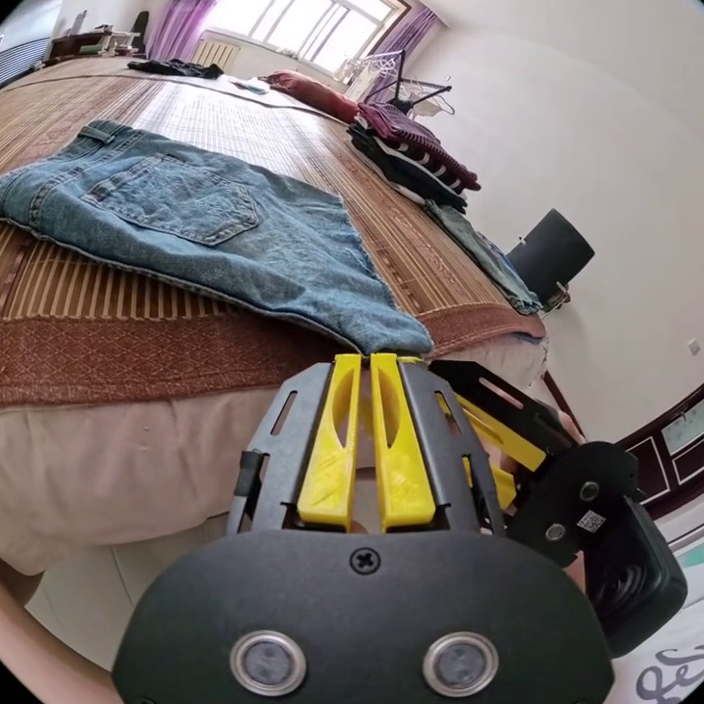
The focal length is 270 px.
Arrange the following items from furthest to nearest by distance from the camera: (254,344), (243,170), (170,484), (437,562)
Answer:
(243,170), (254,344), (170,484), (437,562)

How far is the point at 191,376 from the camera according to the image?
10.14 inches

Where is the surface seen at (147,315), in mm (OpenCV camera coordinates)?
(-241, -43, 266)

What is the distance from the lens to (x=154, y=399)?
0.228m

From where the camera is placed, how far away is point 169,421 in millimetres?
234

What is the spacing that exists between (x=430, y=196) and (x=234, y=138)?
90.2 centimetres

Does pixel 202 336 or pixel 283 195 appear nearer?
pixel 202 336

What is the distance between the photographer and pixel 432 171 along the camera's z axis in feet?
3.590

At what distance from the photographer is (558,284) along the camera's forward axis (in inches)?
96.22

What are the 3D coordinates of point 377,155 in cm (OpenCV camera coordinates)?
(10.3, -87.3, 102.0)

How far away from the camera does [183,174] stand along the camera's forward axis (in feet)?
1.222

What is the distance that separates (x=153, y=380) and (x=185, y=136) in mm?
746

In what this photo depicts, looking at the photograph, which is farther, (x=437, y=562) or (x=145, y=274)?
(x=145, y=274)

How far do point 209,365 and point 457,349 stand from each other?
45.1 cm

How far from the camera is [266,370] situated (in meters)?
0.305

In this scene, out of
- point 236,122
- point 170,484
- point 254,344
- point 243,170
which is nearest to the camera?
point 170,484

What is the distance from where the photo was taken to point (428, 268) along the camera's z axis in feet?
2.088

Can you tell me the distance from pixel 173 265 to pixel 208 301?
6.5cm

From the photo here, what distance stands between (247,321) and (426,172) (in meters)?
1.158

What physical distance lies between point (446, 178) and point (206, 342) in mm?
1371

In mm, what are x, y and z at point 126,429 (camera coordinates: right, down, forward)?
(-219, 73, 204)

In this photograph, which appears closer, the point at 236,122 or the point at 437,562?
the point at 437,562

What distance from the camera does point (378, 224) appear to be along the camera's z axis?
0.680 metres
